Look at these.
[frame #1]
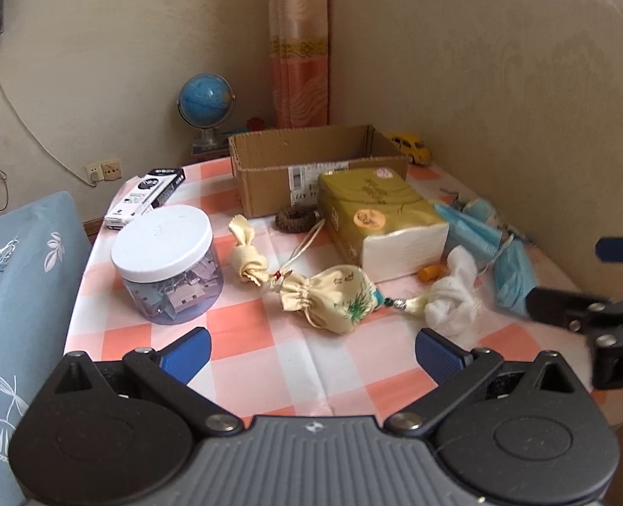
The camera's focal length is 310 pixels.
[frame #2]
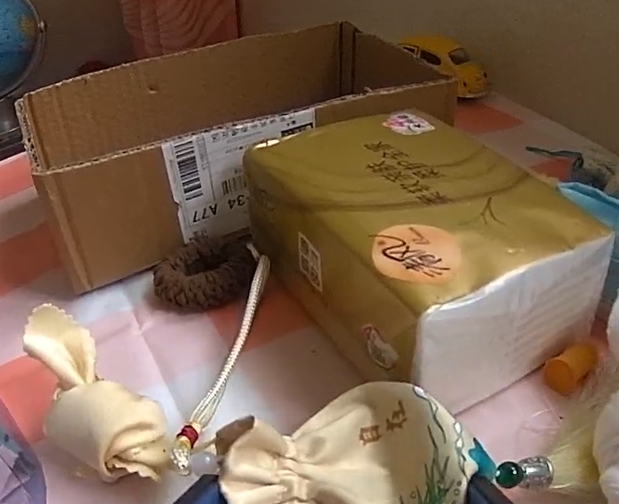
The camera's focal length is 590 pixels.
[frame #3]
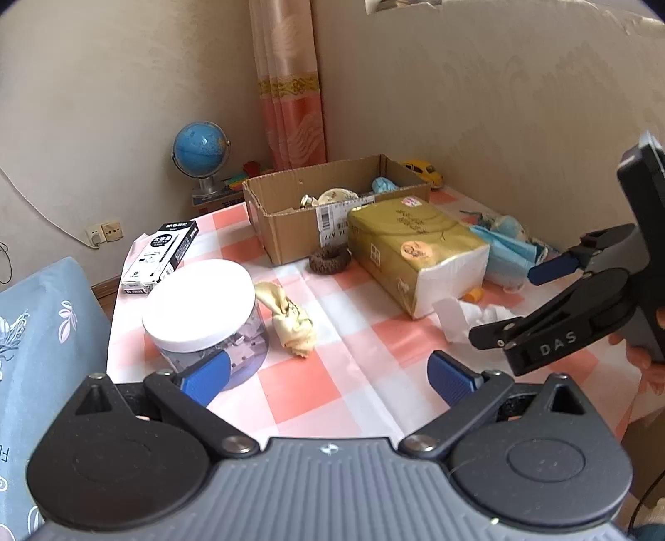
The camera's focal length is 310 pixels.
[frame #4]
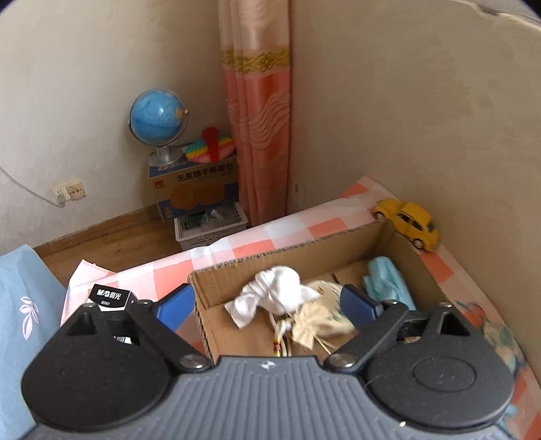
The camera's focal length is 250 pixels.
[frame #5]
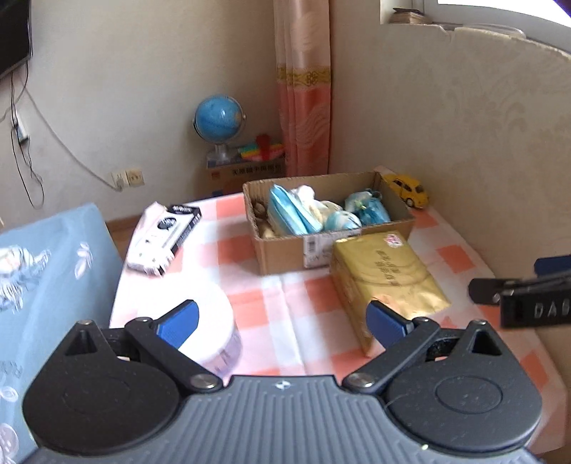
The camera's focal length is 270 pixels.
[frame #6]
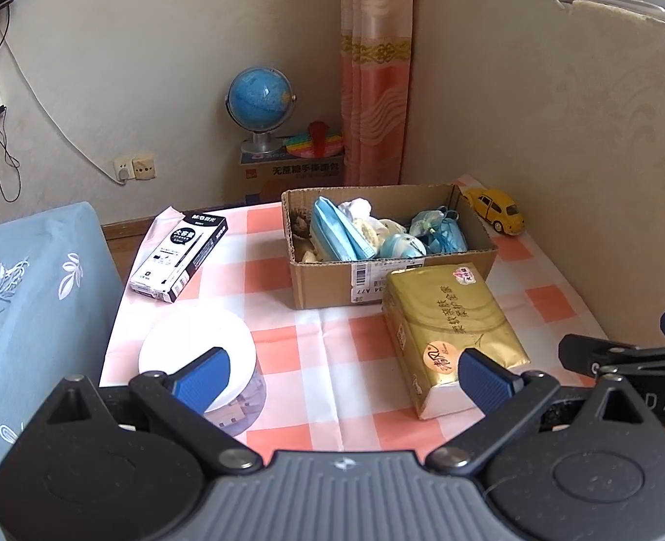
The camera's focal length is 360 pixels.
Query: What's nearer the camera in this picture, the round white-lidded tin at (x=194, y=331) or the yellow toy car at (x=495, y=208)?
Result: round white-lidded tin
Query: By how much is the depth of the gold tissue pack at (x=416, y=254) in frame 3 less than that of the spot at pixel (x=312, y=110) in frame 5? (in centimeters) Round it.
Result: 56
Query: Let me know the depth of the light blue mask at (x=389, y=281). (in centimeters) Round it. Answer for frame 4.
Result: 24
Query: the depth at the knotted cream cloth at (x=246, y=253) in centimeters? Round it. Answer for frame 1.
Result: 29
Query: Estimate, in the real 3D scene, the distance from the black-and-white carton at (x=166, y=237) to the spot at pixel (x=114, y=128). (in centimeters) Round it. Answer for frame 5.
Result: 102
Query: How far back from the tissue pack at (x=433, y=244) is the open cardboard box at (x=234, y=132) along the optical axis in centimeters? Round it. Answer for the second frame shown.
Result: 7
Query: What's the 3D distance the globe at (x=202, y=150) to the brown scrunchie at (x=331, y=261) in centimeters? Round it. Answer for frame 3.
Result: 88
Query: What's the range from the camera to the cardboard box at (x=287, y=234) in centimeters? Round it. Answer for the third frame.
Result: 35
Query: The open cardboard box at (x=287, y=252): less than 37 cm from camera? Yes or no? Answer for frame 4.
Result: yes
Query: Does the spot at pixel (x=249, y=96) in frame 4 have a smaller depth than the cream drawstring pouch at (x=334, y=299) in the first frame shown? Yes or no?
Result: no
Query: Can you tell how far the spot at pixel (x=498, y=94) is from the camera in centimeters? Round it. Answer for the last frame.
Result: 51
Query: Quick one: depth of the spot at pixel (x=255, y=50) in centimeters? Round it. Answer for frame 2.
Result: 39
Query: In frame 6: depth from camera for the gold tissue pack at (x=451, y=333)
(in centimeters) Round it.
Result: 29
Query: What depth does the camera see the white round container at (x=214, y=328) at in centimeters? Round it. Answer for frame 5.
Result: 23
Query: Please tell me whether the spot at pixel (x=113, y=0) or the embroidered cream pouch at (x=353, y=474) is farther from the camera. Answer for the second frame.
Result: spot at pixel (x=113, y=0)
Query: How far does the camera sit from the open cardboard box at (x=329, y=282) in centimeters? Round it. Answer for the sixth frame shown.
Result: 37
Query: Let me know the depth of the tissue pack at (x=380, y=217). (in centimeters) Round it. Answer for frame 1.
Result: 29
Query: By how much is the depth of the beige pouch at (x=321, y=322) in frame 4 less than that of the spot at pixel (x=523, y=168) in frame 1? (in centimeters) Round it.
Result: 12
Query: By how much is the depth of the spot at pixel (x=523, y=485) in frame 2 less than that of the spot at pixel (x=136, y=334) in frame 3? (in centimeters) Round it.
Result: 12
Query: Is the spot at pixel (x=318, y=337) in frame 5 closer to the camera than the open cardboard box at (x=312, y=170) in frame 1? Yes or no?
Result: yes
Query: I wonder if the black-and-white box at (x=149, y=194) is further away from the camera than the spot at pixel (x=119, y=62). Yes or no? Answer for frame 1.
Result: no
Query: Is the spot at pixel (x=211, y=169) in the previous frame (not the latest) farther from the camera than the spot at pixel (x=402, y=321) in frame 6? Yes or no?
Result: yes
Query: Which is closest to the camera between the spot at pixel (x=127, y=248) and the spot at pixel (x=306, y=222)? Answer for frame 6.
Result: spot at pixel (x=306, y=222)
